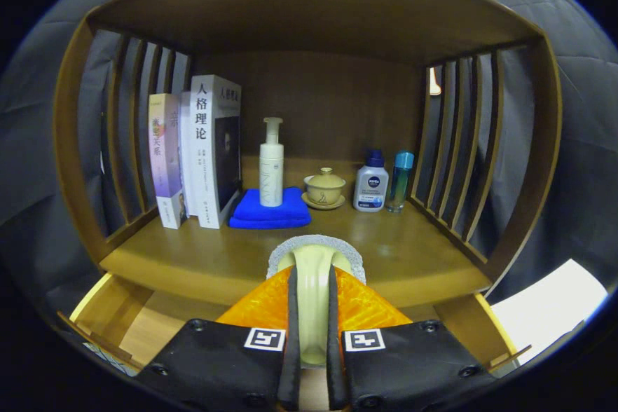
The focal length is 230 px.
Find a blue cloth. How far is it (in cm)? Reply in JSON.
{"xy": [253, 216], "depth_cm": 33.9}
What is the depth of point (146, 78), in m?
0.252
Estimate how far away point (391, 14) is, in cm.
20.0
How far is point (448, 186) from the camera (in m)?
0.353
